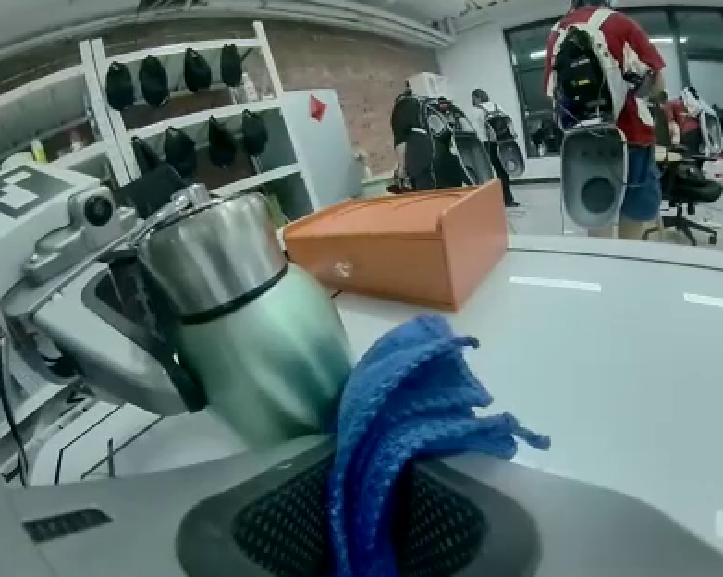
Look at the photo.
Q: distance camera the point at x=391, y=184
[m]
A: About 2.574 m.
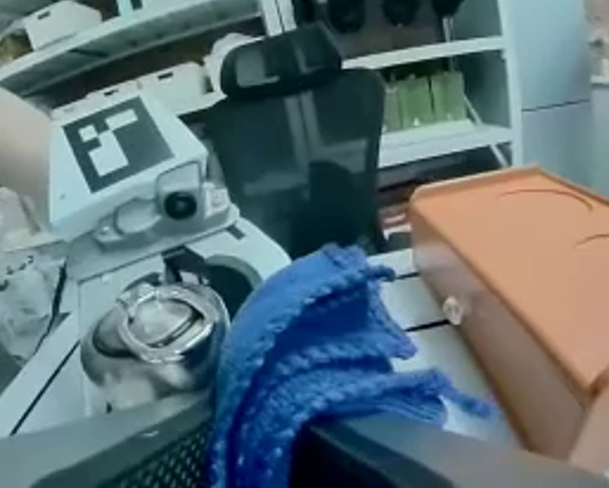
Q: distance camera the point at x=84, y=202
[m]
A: About 0.164 m.
